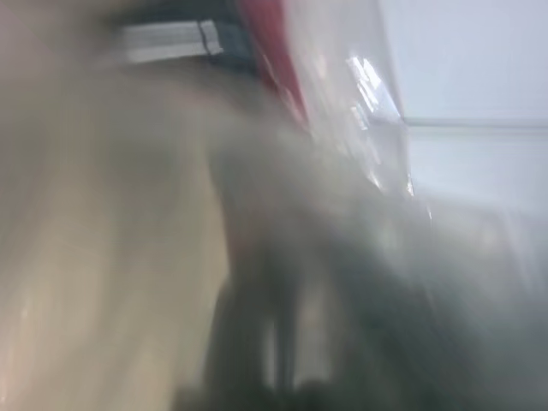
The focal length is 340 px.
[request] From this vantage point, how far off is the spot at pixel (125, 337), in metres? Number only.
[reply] 0.124
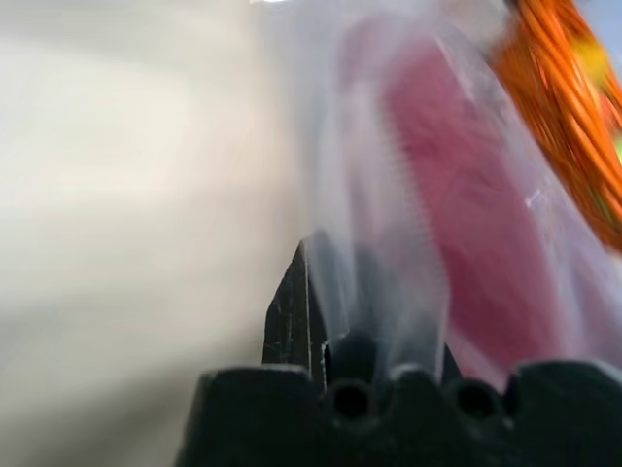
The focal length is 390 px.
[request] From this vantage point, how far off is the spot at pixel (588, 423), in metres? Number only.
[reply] 0.049
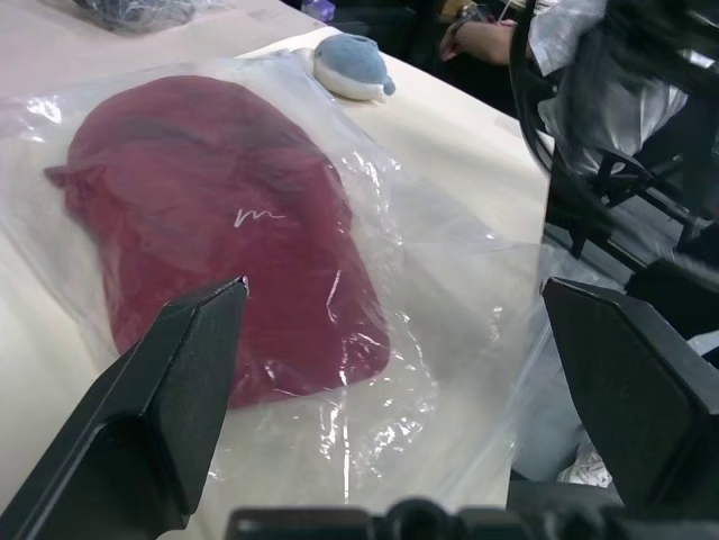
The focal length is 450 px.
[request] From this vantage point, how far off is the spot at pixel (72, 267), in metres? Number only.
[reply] 0.225
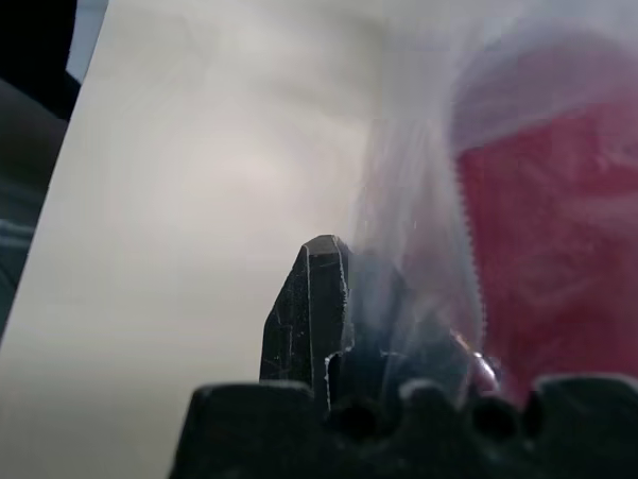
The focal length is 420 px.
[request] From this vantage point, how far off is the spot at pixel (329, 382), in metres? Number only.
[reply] 0.062
